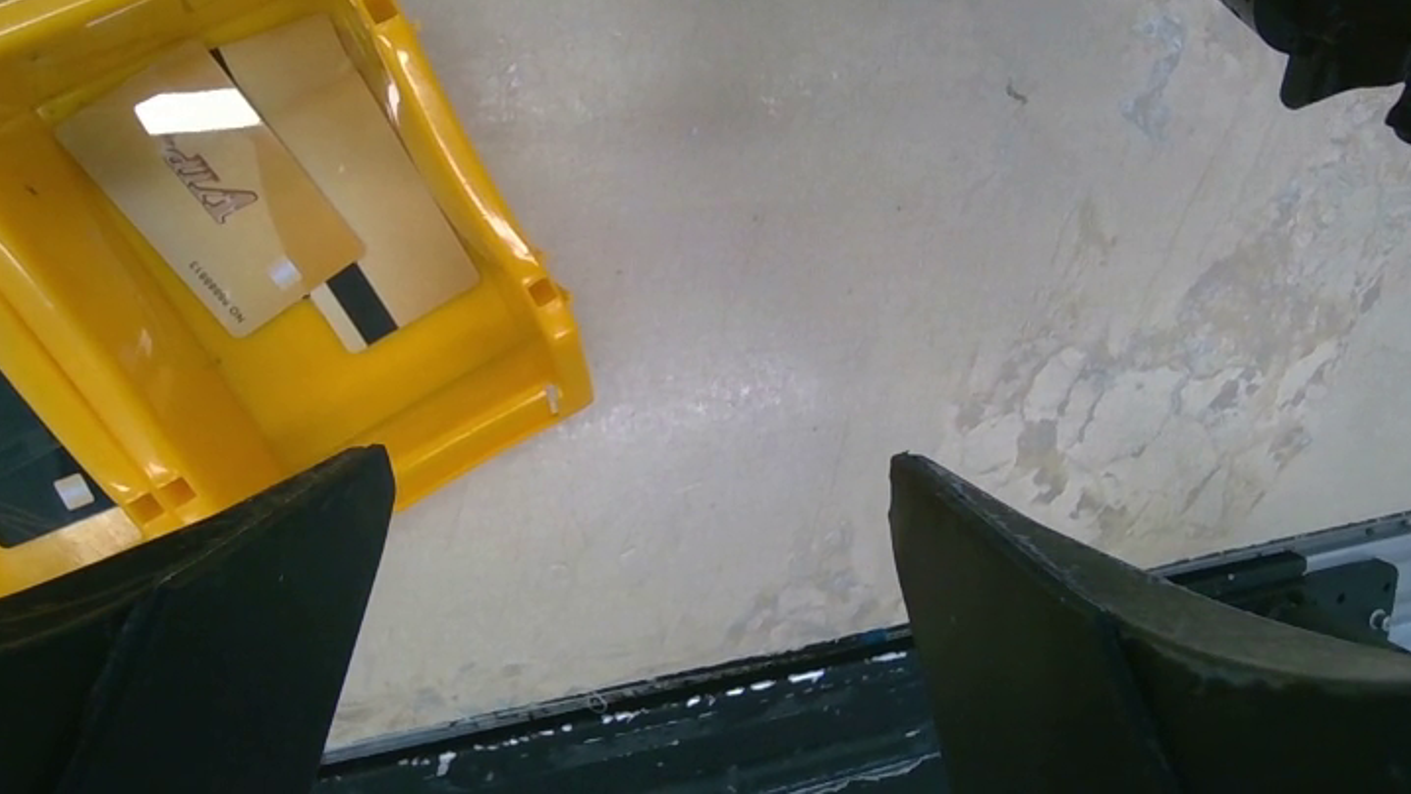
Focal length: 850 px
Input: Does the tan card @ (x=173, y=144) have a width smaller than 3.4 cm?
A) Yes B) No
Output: B)
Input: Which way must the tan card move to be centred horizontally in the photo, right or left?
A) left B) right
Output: B)
